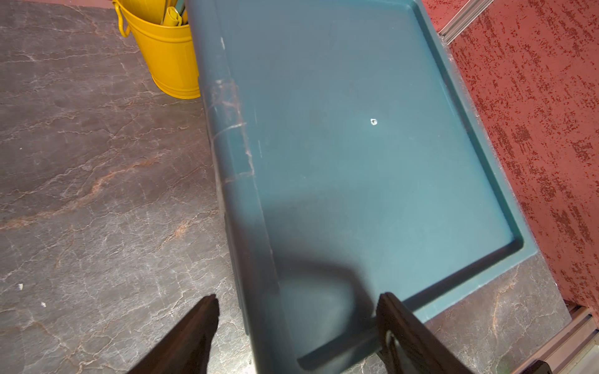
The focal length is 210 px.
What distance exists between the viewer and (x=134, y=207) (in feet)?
0.895

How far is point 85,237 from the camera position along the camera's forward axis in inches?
9.84

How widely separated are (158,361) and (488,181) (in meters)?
0.204

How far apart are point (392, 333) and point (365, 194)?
0.199 feet

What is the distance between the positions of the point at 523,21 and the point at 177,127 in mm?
790

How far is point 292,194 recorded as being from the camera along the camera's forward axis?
0.103 meters

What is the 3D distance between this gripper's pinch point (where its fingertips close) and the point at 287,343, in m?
0.016

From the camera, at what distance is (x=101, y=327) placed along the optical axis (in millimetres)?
234

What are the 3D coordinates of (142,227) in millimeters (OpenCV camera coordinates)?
(-198, 50, 269)

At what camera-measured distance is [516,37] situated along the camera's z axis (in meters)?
0.511

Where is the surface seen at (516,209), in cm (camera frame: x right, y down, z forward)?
(15.0, 1.6, 14.4)

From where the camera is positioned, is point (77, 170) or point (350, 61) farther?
point (77, 170)

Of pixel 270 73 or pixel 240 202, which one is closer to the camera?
pixel 240 202

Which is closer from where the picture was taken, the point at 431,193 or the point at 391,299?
the point at 391,299

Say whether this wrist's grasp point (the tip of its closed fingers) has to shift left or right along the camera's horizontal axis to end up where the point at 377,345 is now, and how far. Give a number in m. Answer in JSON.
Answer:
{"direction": "right", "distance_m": 0.035}

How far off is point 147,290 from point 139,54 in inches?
12.86

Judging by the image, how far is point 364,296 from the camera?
10.0 centimetres

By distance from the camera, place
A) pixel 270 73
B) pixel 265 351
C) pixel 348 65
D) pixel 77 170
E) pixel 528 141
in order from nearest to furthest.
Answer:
pixel 265 351 → pixel 270 73 → pixel 348 65 → pixel 77 170 → pixel 528 141

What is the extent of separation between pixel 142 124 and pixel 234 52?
10.51 inches

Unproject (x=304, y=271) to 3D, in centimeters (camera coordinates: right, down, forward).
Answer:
(0.4, 3.6, 9.4)

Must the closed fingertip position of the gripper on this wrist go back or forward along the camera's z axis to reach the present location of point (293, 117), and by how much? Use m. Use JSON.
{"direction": "forward", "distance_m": 0.020}

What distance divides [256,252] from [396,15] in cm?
19.8

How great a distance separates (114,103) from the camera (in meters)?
0.298

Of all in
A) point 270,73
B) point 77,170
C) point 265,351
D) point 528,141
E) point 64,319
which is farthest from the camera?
point 528,141

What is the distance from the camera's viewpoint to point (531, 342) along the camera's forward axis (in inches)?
15.97

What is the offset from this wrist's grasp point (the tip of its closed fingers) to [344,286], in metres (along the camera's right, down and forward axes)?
(0.022, -0.006, 0.003)

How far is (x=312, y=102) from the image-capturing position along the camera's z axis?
12.1cm
